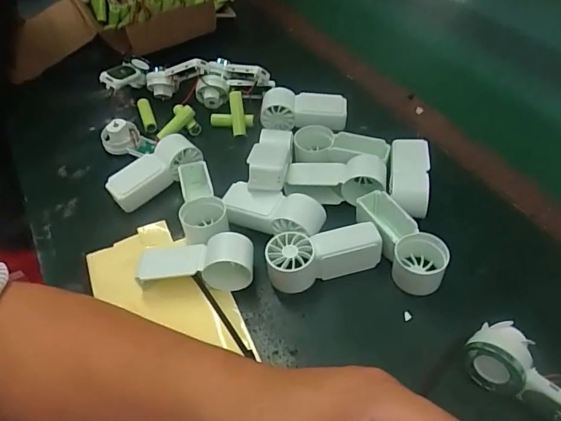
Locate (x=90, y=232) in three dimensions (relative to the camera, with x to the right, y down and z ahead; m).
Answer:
(-0.184, 0.021, 0.437)

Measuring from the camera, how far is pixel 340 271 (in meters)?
0.368

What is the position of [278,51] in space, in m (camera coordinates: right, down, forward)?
(-0.003, -0.234, 0.666)

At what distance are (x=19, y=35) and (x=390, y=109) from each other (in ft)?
1.904

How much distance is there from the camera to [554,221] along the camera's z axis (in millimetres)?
395

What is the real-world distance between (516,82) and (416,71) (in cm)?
16.6

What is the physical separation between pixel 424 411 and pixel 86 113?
0.562m

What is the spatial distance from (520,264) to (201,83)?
383 mm

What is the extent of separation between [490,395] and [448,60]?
0.646 metres

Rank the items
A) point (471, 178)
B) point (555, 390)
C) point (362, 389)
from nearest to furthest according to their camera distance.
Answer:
point (362, 389) → point (555, 390) → point (471, 178)

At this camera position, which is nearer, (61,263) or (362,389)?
(362,389)

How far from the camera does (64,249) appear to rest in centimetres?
42.1

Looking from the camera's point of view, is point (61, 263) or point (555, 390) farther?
point (61, 263)

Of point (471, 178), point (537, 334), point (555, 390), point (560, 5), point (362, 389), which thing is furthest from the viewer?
point (560, 5)

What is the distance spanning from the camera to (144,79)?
1.846 feet

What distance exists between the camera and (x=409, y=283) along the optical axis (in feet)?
1.145

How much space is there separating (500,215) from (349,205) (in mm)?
140

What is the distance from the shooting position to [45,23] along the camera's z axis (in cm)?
70.2

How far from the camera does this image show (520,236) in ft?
1.325

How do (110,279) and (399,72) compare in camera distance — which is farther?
(399,72)

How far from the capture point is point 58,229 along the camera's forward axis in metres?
0.437

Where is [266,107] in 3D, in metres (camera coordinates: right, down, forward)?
(-0.015, -0.110, 0.486)

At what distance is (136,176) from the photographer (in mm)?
446
